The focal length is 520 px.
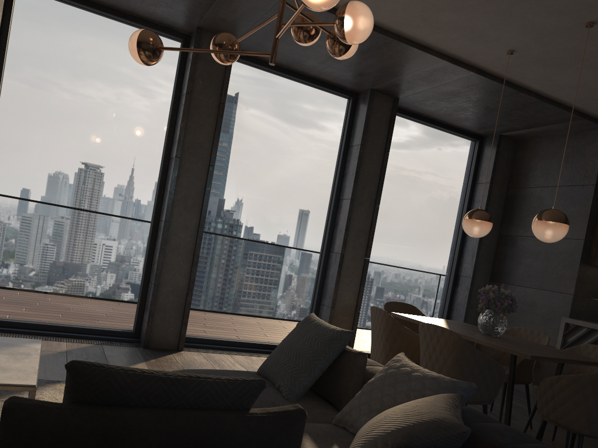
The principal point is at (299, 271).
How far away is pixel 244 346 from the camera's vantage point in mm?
5523

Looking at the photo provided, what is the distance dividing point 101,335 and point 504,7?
4.30 meters

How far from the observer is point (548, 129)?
5.86 meters

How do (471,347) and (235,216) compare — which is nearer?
(471,347)

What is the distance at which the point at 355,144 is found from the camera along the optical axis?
5650 millimetres

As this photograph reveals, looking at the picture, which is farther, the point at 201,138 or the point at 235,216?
the point at 235,216

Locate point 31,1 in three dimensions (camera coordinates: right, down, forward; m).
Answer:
(-2.29, -2.31, 4.40)

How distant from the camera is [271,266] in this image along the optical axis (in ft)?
18.4

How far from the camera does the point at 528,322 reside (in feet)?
19.6

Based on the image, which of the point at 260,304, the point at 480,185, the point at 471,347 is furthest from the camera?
the point at 480,185

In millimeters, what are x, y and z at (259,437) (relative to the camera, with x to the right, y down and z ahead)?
(-107, 452, 1403)

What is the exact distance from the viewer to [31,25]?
442cm

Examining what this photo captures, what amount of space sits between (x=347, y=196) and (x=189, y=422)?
15.0ft

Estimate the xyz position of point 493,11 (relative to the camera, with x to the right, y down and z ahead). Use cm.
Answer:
(137, -184, 364)

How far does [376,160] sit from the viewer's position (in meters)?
5.70

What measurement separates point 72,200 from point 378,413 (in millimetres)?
3691

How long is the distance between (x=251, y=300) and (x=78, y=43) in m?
2.92

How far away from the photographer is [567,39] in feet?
12.6

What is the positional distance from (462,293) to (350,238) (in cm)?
185

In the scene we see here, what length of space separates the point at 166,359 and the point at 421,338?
231cm

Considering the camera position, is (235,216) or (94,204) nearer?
(94,204)

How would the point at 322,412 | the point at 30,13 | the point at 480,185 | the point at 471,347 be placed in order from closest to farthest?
the point at 322,412 → the point at 471,347 → the point at 30,13 → the point at 480,185

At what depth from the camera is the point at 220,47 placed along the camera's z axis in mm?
3142
